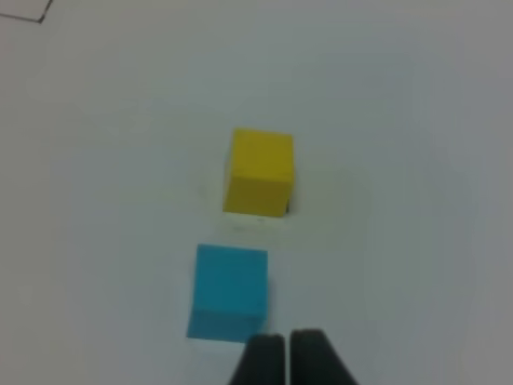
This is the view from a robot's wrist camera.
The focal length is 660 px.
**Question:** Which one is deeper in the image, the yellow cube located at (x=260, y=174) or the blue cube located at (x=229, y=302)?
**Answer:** the yellow cube

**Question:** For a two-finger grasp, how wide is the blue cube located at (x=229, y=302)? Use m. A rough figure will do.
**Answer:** 0.04 m

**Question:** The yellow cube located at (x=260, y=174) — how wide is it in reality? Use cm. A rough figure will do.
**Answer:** 4 cm

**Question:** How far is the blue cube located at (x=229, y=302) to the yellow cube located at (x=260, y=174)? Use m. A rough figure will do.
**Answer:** 0.09 m

